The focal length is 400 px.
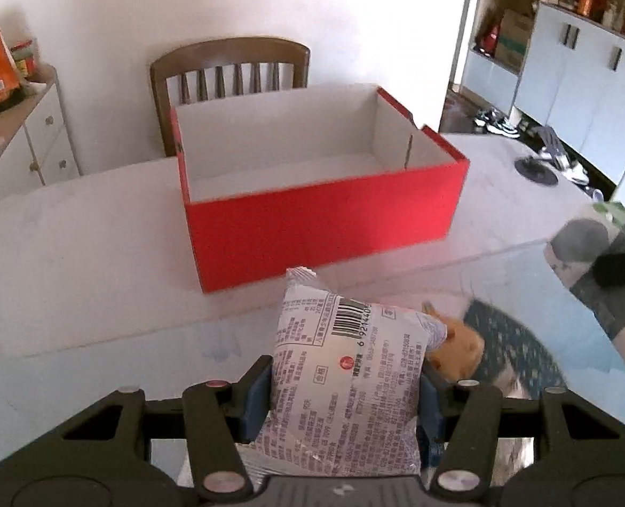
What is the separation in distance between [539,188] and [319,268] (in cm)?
40.1

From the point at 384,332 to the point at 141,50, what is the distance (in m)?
1.140

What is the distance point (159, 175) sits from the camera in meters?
0.531

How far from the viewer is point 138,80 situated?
1.012m

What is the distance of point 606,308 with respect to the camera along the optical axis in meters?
0.185

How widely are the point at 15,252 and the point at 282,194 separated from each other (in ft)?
1.228

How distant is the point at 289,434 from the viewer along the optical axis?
12.0 cm

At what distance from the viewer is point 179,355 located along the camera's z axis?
328mm

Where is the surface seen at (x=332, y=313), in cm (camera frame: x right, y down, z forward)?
(0.7, 2.1, 14.0)

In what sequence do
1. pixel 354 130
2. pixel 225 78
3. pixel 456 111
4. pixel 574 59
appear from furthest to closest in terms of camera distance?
pixel 456 111 > pixel 574 59 > pixel 225 78 > pixel 354 130

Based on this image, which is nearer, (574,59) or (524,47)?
(574,59)

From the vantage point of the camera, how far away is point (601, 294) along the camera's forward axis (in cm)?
19.0

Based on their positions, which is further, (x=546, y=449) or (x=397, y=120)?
(x=397, y=120)

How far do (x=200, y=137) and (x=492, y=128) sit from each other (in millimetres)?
2498

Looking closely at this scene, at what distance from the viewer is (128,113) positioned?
1067 mm

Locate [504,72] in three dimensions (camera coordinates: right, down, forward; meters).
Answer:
(1.351, -1.323, 2.411)

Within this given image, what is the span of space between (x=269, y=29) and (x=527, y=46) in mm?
2034

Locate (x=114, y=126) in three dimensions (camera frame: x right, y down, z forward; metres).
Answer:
(-0.613, -0.392, 1.078)

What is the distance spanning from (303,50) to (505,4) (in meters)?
2.342

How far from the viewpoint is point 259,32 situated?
1.031 m

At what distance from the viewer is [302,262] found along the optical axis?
396 mm

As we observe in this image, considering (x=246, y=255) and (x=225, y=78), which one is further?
(x=225, y=78)

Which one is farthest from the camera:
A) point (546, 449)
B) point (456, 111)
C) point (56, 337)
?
point (456, 111)
